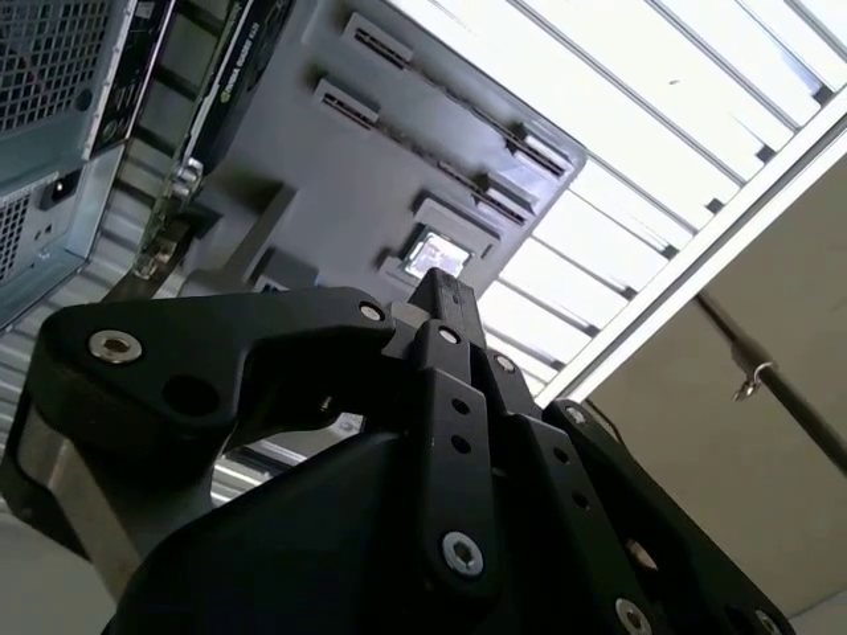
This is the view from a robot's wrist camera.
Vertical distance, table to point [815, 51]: 0 millimeters
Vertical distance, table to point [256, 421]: 260 millimeters
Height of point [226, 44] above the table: 80 millimeters
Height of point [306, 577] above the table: 295 millimeters
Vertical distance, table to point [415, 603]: 298 millimeters
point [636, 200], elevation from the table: 0 millimeters
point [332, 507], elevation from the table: 284 millimeters
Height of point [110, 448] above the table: 283 millimeters
